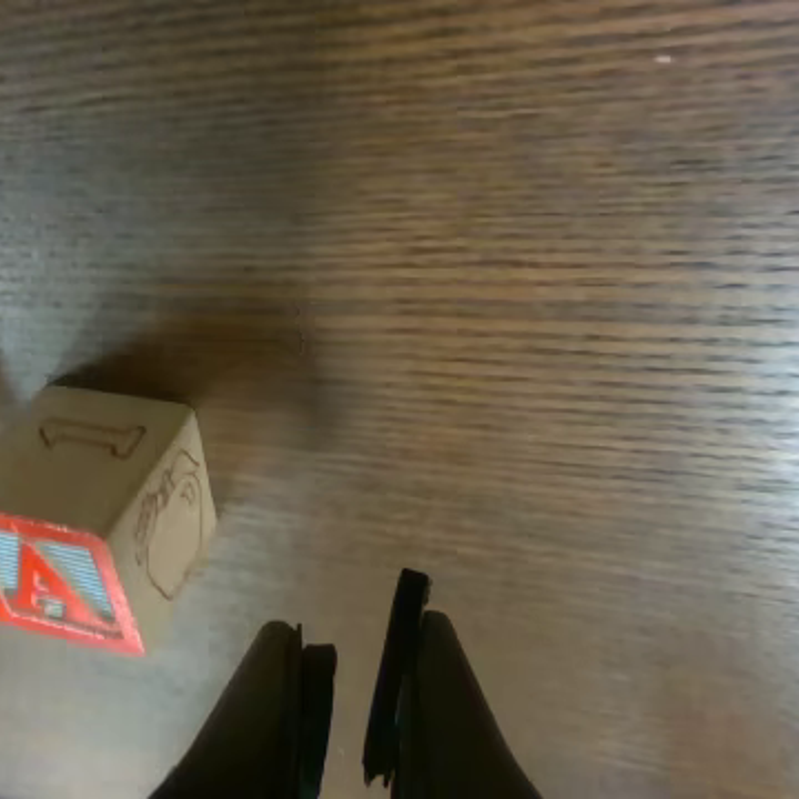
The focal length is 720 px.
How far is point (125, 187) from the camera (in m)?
0.101
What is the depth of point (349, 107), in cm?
8.6
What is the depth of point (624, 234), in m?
0.085
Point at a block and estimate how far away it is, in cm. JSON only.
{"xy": [76, 511], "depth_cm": 10.1}
